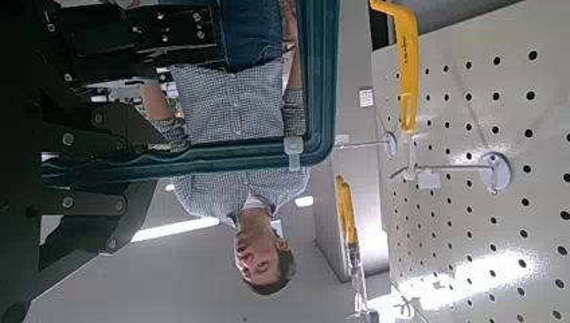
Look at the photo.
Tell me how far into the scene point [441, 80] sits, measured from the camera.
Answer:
From where the picture was taken, point [441, 80] is about 30.2 cm away.
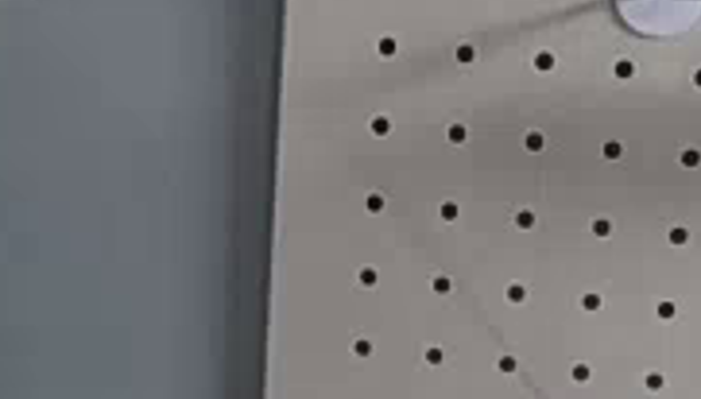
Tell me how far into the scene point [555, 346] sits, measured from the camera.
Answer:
From where the picture was taken, point [555, 346] is about 31.7 cm away.
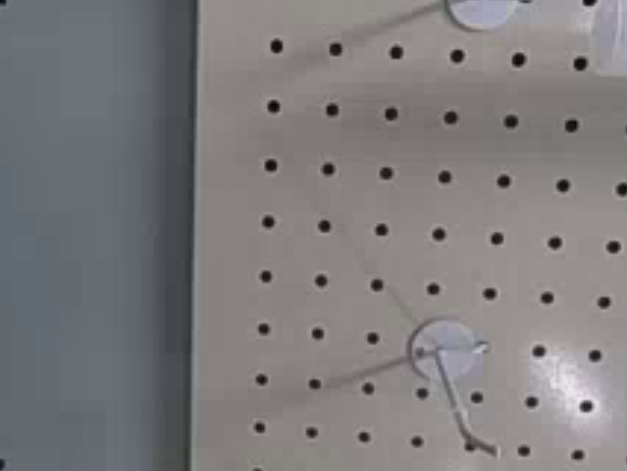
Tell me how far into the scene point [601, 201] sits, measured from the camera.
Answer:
From where the picture was taken, point [601, 201] is about 31.3 cm away.
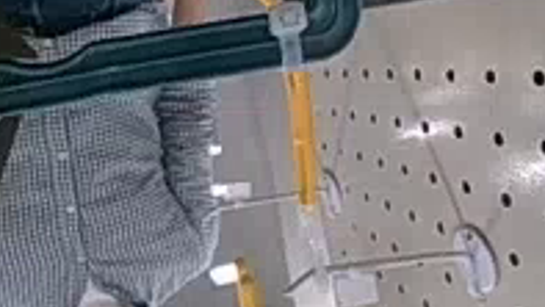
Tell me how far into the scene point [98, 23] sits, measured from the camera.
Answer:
From where the picture was taken, point [98, 23] is about 97.0 cm away.
